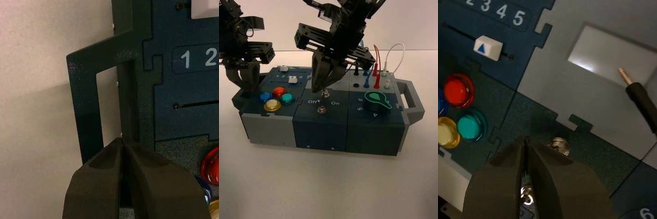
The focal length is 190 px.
How far does the loose black plug located at <642, 102> sit from the point at <447, 51> in meters? Just the number.
=> 0.153
Please report how much more distance separates the camera from the point at <447, 51> than from the point at <626, 106>. In meters, please. Just the number.
=> 0.025
Need to know if the loose black plug located at <642, 102> is further from the camera than the point at <624, 107>.
=> no
Camera distance of the point at <534, 74> in meters? Just the number.
=> 0.145
distance camera the point at <626, 184>
In meters, please. Just the number.
=> 0.145
What depth would a depth sensor at the camera report for the point at <504, 79> in meters? Just the number.
=> 0.151
